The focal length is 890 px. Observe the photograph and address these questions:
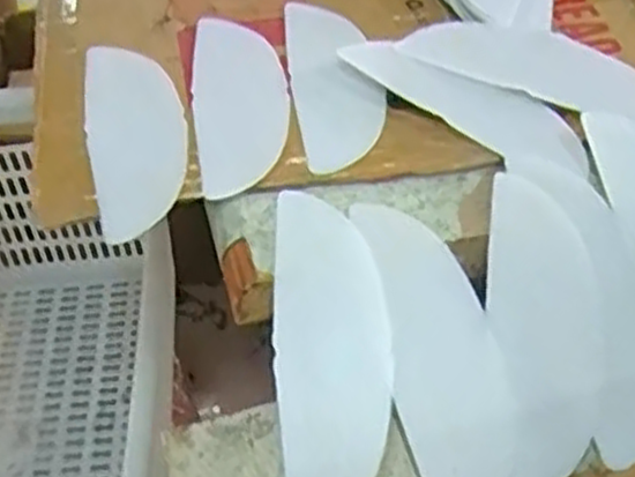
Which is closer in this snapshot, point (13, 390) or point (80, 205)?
point (80, 205)

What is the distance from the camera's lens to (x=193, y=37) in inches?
27.00

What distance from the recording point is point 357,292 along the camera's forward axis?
52.4cm

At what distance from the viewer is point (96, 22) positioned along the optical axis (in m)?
0.67

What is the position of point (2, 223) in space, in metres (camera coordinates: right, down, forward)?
(-0.372, -0.018, 1.047)

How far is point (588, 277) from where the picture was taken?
1.779 feet

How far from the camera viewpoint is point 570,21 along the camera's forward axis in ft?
2.28

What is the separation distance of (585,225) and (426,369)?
0.14 metres

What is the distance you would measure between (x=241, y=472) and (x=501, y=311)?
179 millimetres

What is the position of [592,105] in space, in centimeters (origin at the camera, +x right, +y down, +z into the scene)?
(18.6, -9.0, 60.4)

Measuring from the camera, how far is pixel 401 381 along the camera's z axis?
0.51 m

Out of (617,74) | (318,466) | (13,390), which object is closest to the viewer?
(318,466)

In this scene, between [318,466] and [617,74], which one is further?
[617,74]

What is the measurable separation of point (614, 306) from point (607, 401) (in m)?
0.06

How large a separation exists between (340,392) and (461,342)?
0.08 meters

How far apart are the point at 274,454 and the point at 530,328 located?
0.17m

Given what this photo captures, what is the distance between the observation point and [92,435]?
91.8 cm

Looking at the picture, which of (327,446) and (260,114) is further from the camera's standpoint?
(260,114)

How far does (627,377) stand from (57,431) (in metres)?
0.62

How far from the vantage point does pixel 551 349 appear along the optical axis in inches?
20.55

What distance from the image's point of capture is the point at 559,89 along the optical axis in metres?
0.61

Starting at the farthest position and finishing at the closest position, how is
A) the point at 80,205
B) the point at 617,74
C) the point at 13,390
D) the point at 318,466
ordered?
the point at 13,390 > the point at 617,74 > the point at 80,205 > the point at 318,466

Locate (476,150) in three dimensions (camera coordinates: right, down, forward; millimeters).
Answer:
(105, -58, 591)
